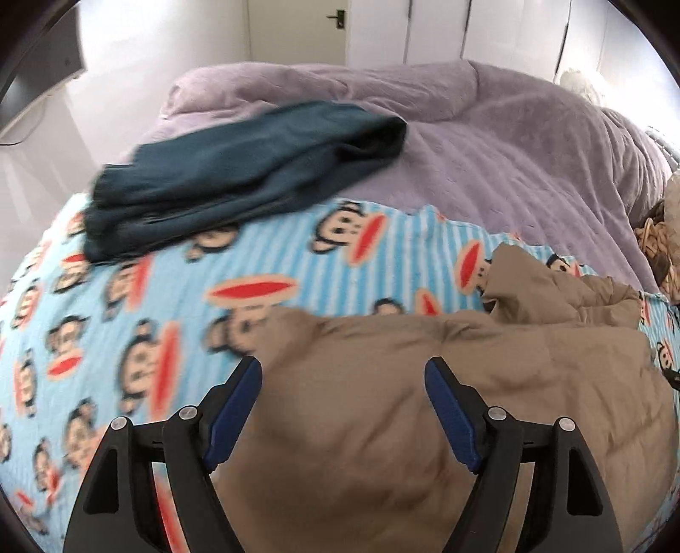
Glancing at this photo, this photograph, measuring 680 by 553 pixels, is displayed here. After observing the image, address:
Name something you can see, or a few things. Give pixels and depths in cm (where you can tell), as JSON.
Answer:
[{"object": "tan padded jacket", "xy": [425, 403]}, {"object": "monkey-print fleece blanket", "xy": [140, 306], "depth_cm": 18.7}, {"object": "purple bedspread", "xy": [488, 149], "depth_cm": 42.2}, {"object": "folded dark jeans", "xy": [238, 169], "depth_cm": 26.2}]

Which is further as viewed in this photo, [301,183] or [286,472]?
[301,183]

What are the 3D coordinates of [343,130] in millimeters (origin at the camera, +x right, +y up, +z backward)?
(2, 202, -288)

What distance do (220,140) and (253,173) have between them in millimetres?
115

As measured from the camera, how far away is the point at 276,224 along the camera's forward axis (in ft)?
0.83

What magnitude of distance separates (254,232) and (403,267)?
0.481ft

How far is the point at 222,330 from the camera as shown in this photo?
182mm

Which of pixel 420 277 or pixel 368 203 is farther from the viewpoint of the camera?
pixel 368 203

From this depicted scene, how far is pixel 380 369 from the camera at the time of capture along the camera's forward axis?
0.14 meters

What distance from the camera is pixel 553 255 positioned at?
0.844 ft

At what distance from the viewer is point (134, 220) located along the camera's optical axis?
0.687 feet

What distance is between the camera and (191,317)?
0.18 m

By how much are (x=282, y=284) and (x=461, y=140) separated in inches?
18.28

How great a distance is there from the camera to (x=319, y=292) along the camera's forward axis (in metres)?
0.21

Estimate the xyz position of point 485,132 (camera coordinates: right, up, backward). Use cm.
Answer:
(34.4, 37.6, -47.5)

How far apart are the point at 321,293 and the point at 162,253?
0.563 ft

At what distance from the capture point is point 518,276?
180 millimetres

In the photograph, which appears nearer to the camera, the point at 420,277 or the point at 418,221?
the point at 420,277
